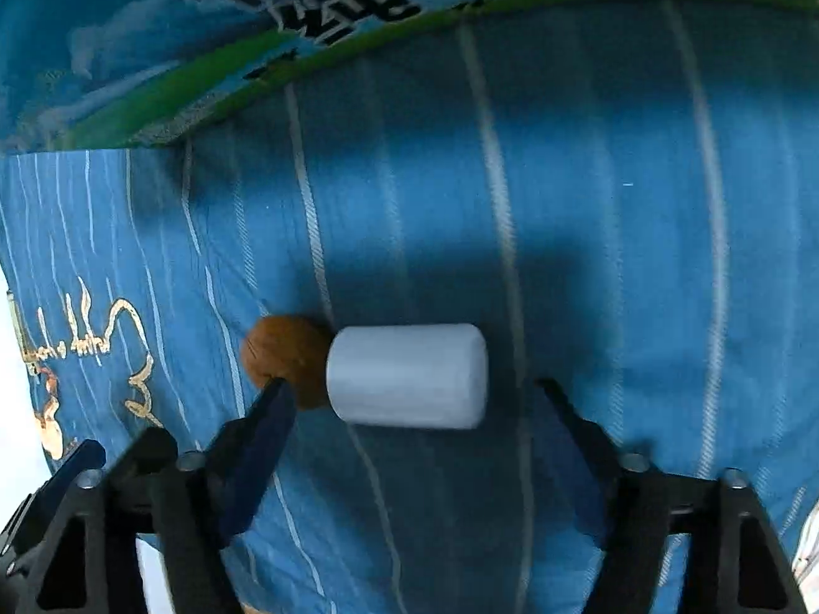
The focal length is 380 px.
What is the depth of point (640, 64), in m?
0.077
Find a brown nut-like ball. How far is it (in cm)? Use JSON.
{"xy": [288, 347], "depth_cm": 12.3}
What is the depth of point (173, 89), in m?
0.086
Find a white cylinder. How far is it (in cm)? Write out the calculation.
Location: (388, 375)
Endpoints: (407, 325), (407, 426)
Span in pixels = 426 - 325 = 101 px
True span ≈ 2.9 cm
Depth = focal length * true span / span in pixels = 380 * 2.9 / 101 = 10.9 cm
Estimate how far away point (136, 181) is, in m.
0.164
